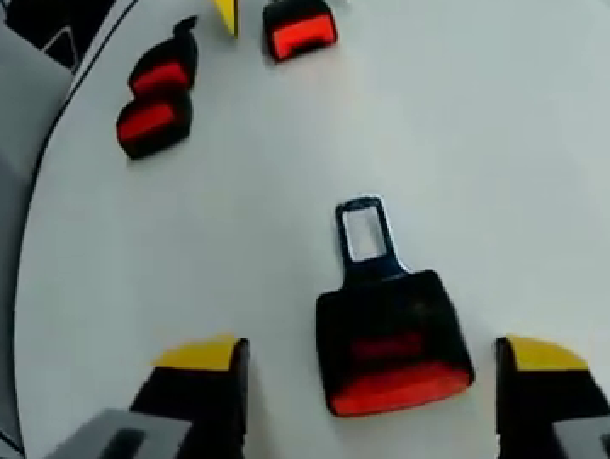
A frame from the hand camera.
<question>Q: distance between the spot at (593, 29) and the spot at (592, 58)? Answer in cm. A rough figure will do. Write numbers in words.</question>
<answer>five centimetres</answer>
<question>Q: distance between the spot at (381, 145) and the spot at (192, 320)? Answer in cm. A rough figure will do. Write numbers in words.</question>
<answer>thirteen centimetres</answer>
<question>Q: distance between the spot at (508, 118) and the spot at (529, 368)? Answer in cm. A rough figure will do. Write numbers in words.</question>
<answer>fifteen centimetres</answer>
<question>How far is the spot at (508, 118) from me, looking through this camera? Answer in cm. A rough figure will do. Write numbers in words.</question>
<answer>seventeen centimetres</answer>
